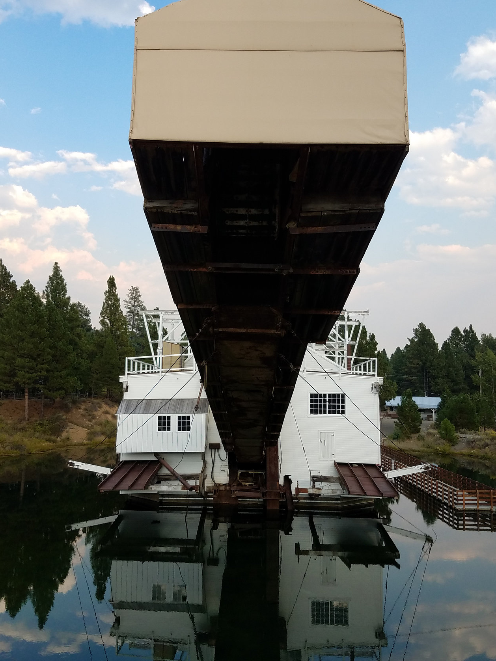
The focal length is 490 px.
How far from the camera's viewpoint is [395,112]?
4725 millimetres

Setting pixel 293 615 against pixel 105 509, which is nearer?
pixel 293 615

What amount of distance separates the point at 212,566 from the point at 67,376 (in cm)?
3272

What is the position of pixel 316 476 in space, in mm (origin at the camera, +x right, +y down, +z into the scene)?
(2993, 6457, 21316)

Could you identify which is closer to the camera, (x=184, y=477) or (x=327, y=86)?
(x=327, y=86)

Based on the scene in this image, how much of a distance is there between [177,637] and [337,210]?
1039 cm

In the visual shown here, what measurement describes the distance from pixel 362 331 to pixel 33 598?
55.1m

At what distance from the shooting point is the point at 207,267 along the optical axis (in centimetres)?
672

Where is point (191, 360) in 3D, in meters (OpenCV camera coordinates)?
(-2.99, 1.56, 25.41)

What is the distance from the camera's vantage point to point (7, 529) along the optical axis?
18622mm

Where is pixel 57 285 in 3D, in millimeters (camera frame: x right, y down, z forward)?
(-22705, -5268, 57780)

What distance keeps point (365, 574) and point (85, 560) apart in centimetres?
895

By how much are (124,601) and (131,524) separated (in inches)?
283

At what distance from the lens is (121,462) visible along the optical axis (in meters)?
22.1

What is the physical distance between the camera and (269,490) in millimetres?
18461

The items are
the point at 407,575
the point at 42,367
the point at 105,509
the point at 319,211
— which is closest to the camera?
the point at 319,211

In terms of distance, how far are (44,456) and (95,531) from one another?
21.1 m

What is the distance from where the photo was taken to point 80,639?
10639mm

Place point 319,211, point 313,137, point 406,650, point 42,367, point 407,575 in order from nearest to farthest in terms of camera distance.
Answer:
point 313,137
point 319,211
point 406,650
point 407,575
point 42,367

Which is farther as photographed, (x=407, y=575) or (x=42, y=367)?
(x=42, y=367)

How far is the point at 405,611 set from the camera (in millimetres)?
12185

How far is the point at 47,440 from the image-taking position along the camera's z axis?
41.1 m

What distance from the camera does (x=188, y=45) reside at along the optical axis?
4.89m
